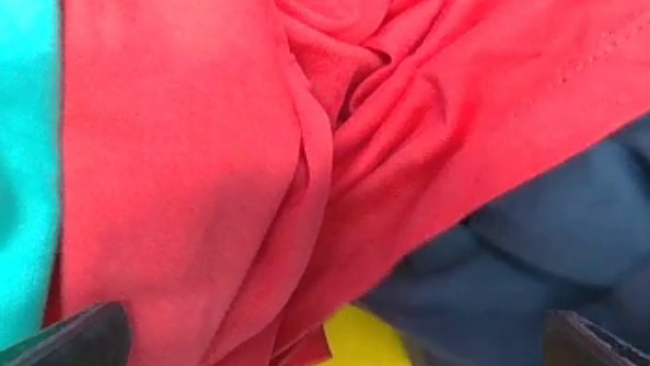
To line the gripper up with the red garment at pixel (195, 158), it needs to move 2.9 centimetres to the left.
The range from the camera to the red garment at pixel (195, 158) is 15.0 centimetres.
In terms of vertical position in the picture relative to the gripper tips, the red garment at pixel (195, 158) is further up.
